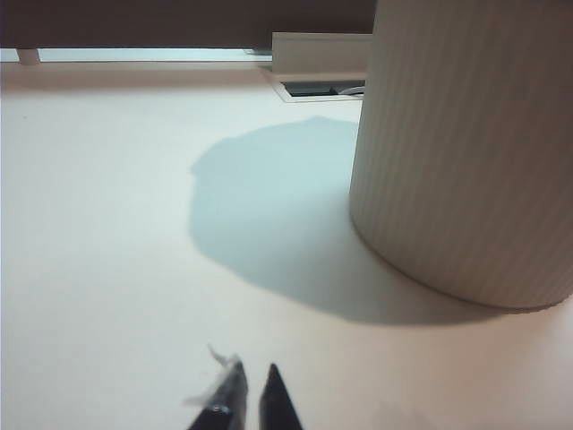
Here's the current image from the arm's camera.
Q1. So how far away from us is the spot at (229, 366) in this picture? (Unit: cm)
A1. Close to 22.4 cm.

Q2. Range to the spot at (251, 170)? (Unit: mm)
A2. About 385 mm.

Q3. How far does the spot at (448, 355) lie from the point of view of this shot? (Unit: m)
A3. 0.243 m, roughly.

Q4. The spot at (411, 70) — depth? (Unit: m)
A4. About 0.214 m from the camera.

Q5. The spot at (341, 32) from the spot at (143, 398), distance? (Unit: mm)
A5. I'd say 586 mm.

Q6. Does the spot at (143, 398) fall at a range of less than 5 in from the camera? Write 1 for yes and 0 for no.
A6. 0

